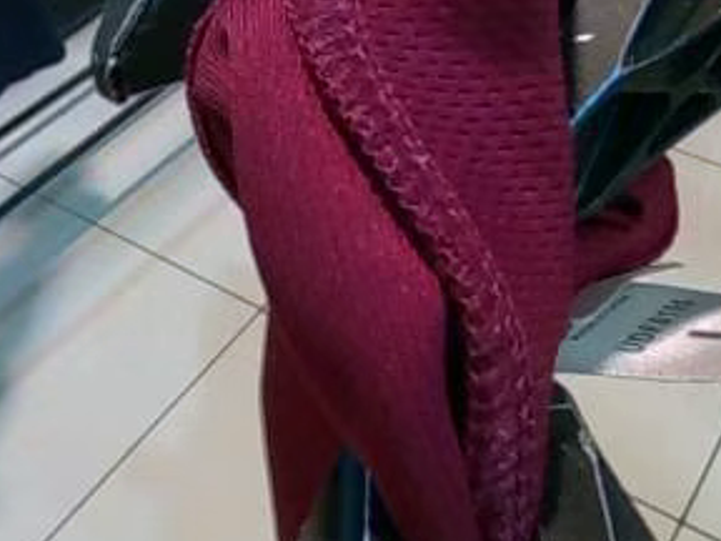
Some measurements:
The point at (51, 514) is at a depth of 42.3in.
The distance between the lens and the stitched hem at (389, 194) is 3.0in.
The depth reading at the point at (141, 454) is 44.1in.
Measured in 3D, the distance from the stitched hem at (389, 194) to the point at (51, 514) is 42.7in.
